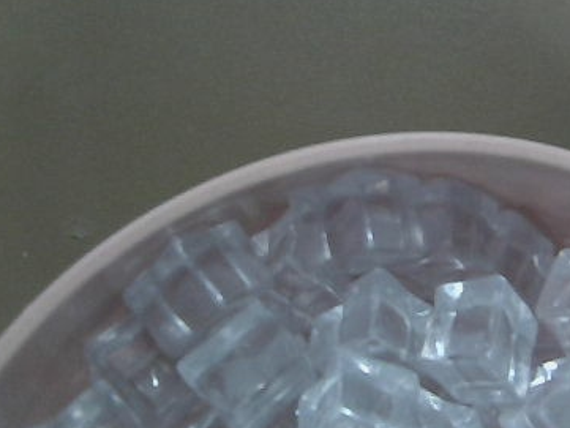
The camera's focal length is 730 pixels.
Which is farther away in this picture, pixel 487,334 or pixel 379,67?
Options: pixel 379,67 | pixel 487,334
pixel 379,67
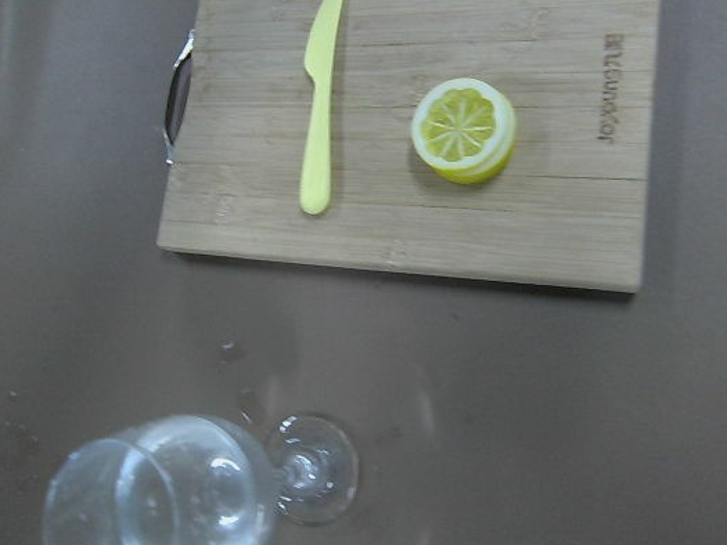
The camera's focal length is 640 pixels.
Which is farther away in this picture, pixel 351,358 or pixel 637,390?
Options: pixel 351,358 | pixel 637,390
pixel 351,358
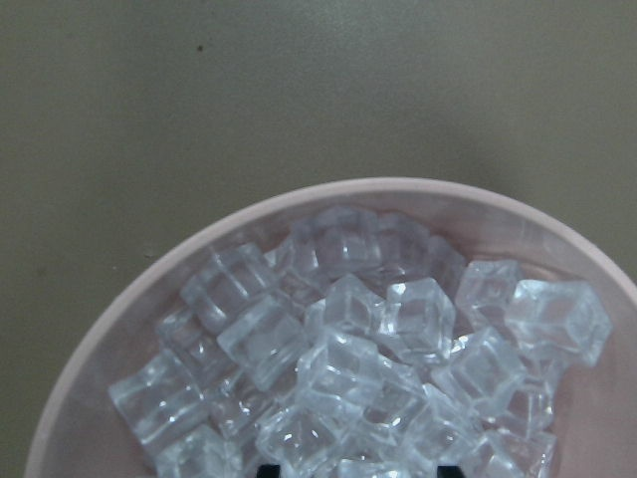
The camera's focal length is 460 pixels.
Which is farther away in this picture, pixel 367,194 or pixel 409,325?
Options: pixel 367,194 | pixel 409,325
pixel 409,325
